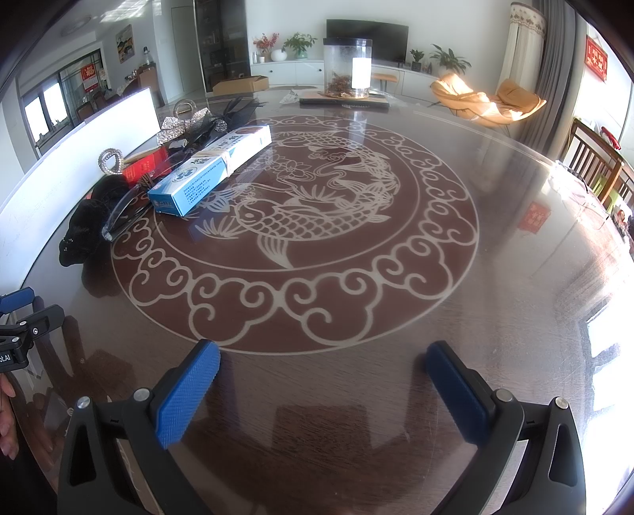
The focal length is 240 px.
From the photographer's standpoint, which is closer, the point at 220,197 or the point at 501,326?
the point at 501,326

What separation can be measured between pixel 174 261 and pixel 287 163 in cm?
14.2

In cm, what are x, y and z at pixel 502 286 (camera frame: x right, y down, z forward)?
(12.8, 1.0, 13.8)

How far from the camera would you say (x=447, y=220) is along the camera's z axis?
0.575ft

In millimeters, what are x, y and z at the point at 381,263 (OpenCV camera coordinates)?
(38, -6, 150)

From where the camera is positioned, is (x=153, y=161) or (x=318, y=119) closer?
(x=153, y=161)

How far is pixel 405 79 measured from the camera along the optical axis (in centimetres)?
186.0

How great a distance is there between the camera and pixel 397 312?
130 millimetres

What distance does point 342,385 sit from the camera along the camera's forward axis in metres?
0.107

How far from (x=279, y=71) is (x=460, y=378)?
3250mm

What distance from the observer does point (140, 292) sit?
0.136 metres

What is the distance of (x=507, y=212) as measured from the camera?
0.618 feet

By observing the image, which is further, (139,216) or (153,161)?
(153,161)

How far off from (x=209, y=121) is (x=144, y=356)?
0.239m

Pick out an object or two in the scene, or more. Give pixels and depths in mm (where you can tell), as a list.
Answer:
- box (210, 174): 180 mm
- fish inlay (293, 222): 171 mm
- clear jar (349, 67)

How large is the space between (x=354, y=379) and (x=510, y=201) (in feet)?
0.818

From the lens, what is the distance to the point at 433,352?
104 mm

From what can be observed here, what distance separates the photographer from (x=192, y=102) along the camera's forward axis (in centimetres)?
24.3
